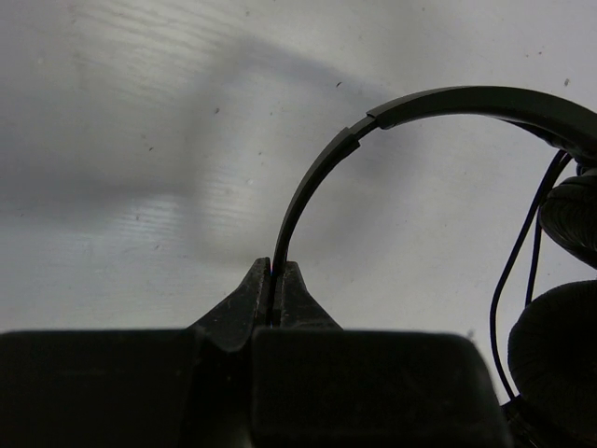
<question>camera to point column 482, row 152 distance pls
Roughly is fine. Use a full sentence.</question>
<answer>Point column 482, row 152 has a depth from the camera of 279 mm.</answer>
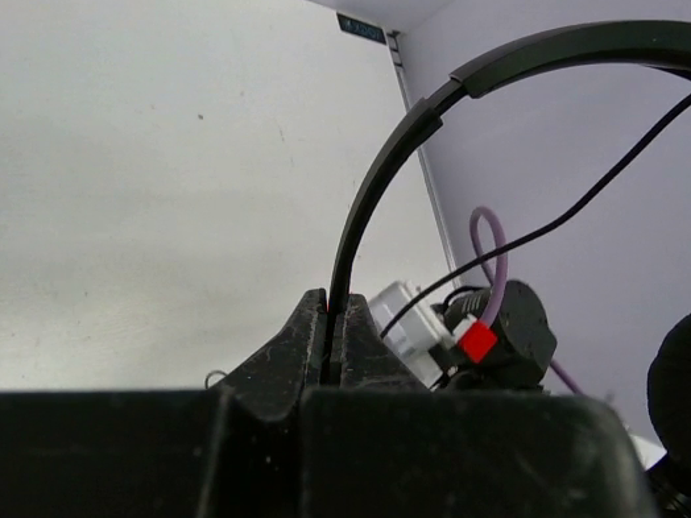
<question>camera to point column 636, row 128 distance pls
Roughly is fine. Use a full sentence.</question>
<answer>Point column 636, row 128 has a depth from the camera of 679 mm.</answer>
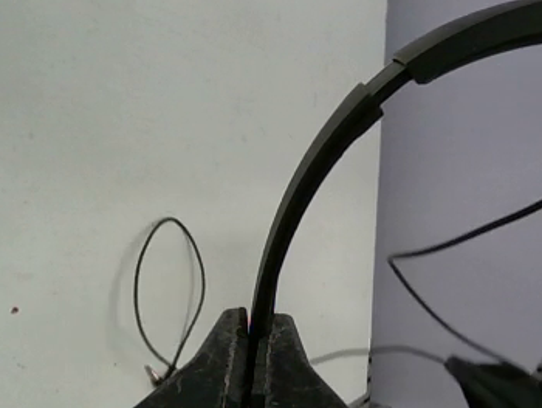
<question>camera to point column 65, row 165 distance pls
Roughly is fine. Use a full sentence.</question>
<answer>Point column 65, row 165 has a depth from the camera of 385 mm.</answer>
